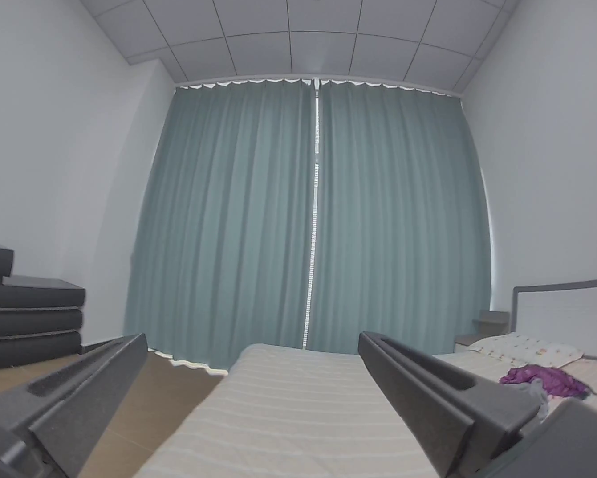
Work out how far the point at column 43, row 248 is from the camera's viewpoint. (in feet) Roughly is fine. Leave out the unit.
4

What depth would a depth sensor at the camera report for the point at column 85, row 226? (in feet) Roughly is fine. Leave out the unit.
5

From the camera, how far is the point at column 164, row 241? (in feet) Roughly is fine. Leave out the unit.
6

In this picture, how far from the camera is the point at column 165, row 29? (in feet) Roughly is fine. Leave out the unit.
5

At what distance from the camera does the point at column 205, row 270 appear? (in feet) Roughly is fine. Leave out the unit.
6

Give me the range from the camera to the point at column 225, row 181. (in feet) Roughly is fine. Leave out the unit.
6

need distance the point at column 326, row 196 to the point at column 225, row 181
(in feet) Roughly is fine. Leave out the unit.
3

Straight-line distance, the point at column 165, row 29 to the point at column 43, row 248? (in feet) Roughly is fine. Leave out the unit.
7

